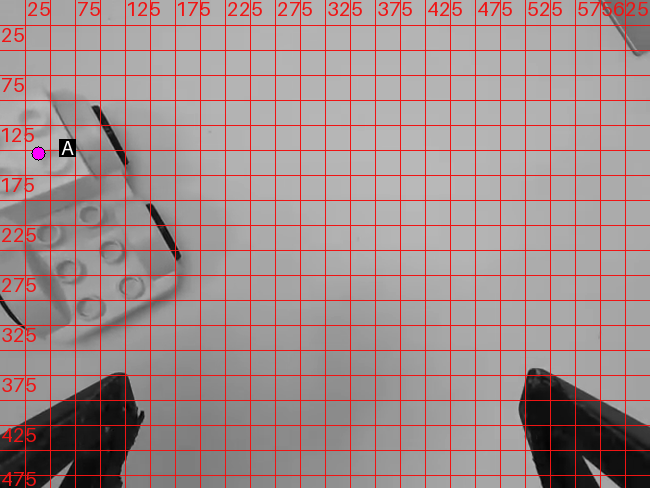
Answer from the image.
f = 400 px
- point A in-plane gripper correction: 10 cm left / 4 cm up
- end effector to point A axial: 7 cm
